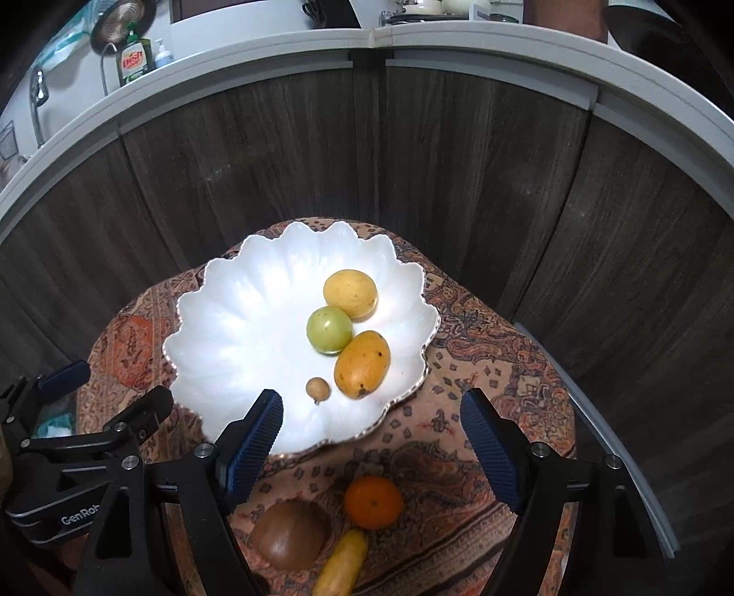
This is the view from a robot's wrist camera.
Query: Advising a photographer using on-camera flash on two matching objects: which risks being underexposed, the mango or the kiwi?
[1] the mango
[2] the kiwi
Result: 1
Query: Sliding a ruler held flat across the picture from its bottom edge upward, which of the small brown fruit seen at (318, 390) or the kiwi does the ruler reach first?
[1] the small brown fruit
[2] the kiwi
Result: 2
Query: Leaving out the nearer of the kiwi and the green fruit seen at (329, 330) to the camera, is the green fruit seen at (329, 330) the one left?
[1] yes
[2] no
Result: 1
